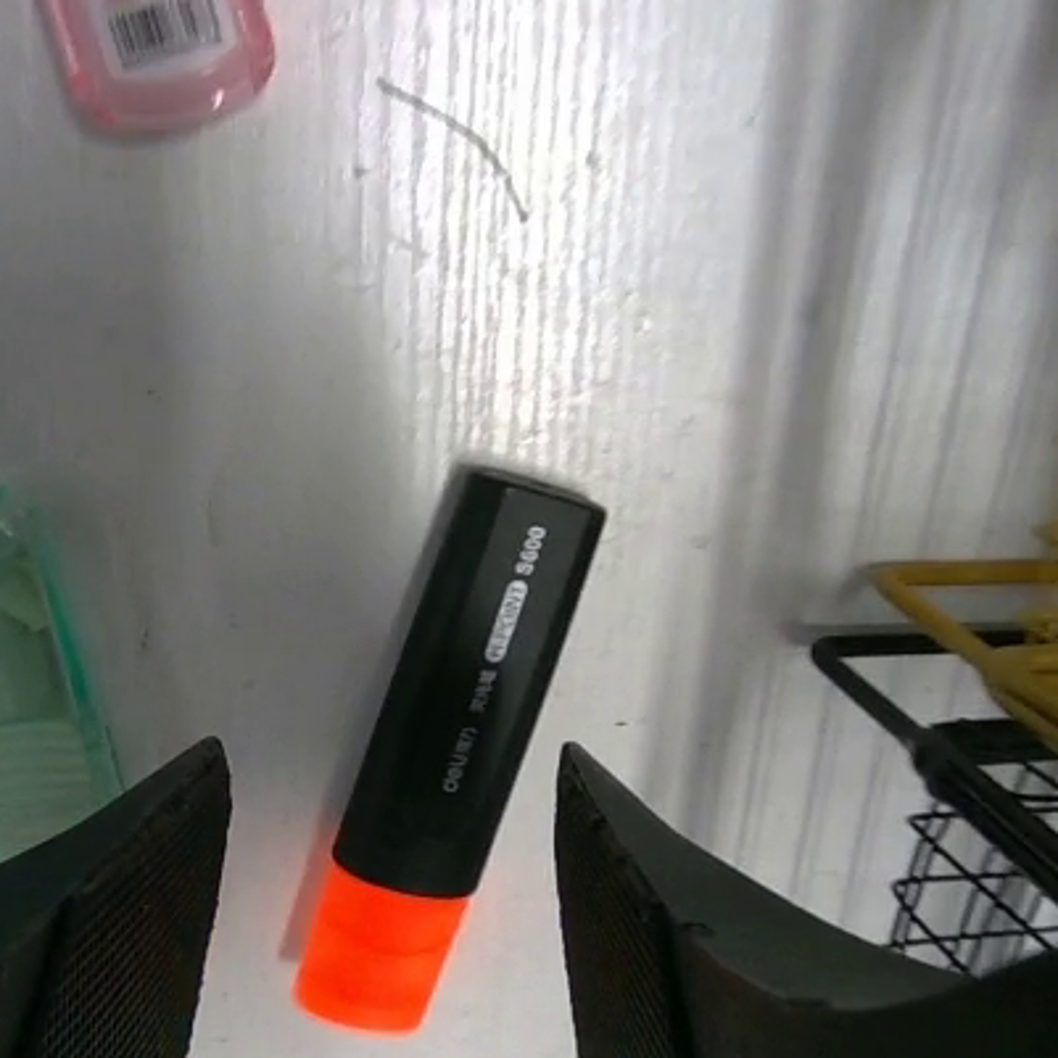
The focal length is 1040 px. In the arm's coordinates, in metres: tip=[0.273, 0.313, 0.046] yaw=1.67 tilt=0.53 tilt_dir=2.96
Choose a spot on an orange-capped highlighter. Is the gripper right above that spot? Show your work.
Orange-capped highlighter: pixel (494, 613)
Going straight down, the gripper lands at: (367, 672)
Error right in the image ≈ 0.020 m
Error up in the image ≈ 0.014 m
Image right, in the arm's axes = (cos(yaw), sin(yaw)) = (cos(1.67), sin(1.67)) = (-0.099, 0.995)
Image up, in the arm's axes = (-sin(yaw), cos(yaw)) = (-0.995, -0.099)
Move = error right · image right + error up · image up = 0.020 · (-0.099, 0.995) + 0.014 · (-0.995, -0.099) = (-0.016, 0.019) m
New position = tip + move = (0.273, 0.313) + (-0.016, 0.019) = (0.257, 0.332) m
Length of the move = √((-0.016)² + 0.019²) = 0.025 m
Lined up (within 0.02 m)? 0.025 ≥ 0.02, so no
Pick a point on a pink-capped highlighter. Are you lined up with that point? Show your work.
Pink-capped highlighter: pixel (149, 64)
Going straight down, the gripper lands at: (367, 672)
Error right in the image ≈ -0.027 m
Error up in the image ≈ 0.091 m
Image right, in the arm's axes = (cos(yaw), sin(yaw)) = (cos(1.67), sin(1.67)) = (-0.099, 0.995)
Image up, in the arm's axes = (-sin(yaw), cos(yaw)) = (-0.995, -0.099)
Move = error right · image right + error up · image up = -0.027 · (-0.099, 0.995) + 0.091 · (-0.995, -0.099) = (-0.088, -0.036) m
New position = tip + move = (0.273, 0.313) + (-0.088, -0.036) = (0.185, 0.277) m
Length of the move = √((-0.088)² + (-0.036)²) = 0.095 m
Lined up (within 0.02 m)? 0.095 ≥ 0.02, so no
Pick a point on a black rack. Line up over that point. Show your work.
Black rack: pixel (1032, 858)
Going straight down, the gripper lands at: (367, 672)
Error right in the image ≈ 0.079 m
Error up in the image ≈ -0.003 m
Image right, in the arm's axes = (cos(yaw), sin(yaw)) = (cos(1.67), sin(1.67)) = (-0.099, 0.995)
Image up, in the arm's axes = (-sin(yaw), cos(yaw)) = (-0.995, -0.099)
Move = error right · image right + error up · image up = 0.079 · (-0.099, 0.995) + (-0.003) · (-0.995, -0.099) = (-0.005, 0.079) m
New position = tip + move = (0.273, 0.313) + (-0.005, 0.079) = (0.268, 0.392) m
Length of the move = √((-0.005)² + 0.079²) = 0.079 m
Lined up before moving (within 0.02 m)? 0.079 ≥ 0.02, so no
